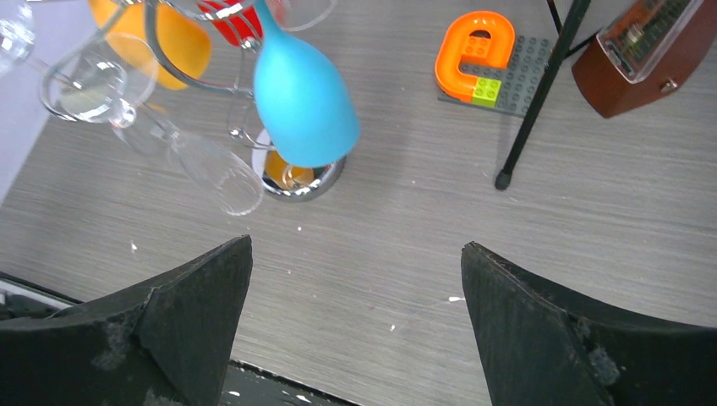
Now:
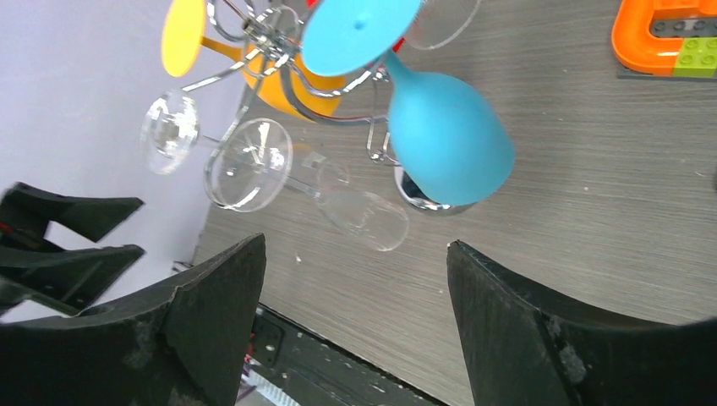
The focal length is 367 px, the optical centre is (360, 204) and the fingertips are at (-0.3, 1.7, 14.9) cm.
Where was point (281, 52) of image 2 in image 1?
out of view
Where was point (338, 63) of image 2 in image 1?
out of view
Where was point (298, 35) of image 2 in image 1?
out of view
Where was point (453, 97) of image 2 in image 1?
[315, 63]
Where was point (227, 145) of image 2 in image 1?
[80, 54]
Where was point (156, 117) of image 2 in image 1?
out of view
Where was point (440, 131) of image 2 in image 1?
[301, 91]
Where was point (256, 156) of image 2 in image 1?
[113, 72]
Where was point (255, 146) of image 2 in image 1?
[112, 63]
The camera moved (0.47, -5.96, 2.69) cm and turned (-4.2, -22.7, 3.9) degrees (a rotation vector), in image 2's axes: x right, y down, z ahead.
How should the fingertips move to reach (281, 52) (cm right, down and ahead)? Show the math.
Match in image 1: out of view, so can't triangulate
Depth by eye ≈ 25.9 cm
Right of the camera = (x - centre x) · depth / focal length = (281 - 360) · 25.9 / 367 = -5.6 cm
Down from the camera = (y - centre y) · depth / focal length = (52 - 204) · 25.9 / 367 = -10.7 cm
Offset = (right, down, depth) - fingertips = (-5.6, -10.7, 25.9) - (-0.3, 1.7, 14.9) = (-5.3, -12.4, 11.0) cm
Is that point where the fingertips would close? no
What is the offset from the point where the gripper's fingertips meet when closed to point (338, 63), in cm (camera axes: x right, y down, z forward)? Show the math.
Match in image 1: out of view, so can't triangulate
Depth by eye ≈ 18.0 cm
Right of the camera = (x - centre x) · depth / focal length = (338 - 360) · 18.0 / 367 = -1.1 cm
Down from the camera = (y - centre y) · depth / focal length = (63 - 204) · 18.0 / 367 = -6.9 cm
Offset = (right, down, depth) - fingertips = (-1.1, -6.9, 18.0) - (-0.3, 1.7, 14.9) = (-0.8, -8.6, 3.1) cm
Is that point where the fingertips would close? no
